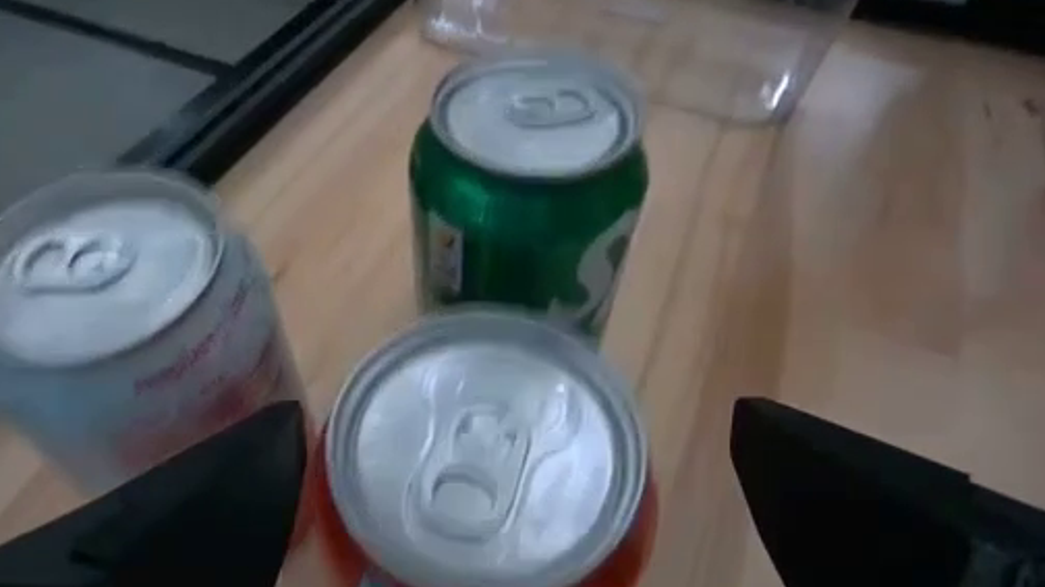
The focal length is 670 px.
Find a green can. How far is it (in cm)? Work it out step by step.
Pixel: (527, 156)
Edges: (411, 169), (638, 205)
Span in the image = sqrt((638 - 411)^2 + (205 - 169)^2) = 230 px
Actual span: about 5.9 cm
Depth = focal length * actual span / span in the image = 670 * 5.9 / 230 = 17.2 cm
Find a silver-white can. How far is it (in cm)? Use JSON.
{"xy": [113, 312], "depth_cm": 12.9}
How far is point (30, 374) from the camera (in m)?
0.124
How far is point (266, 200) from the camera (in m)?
0.330
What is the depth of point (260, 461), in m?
0.087
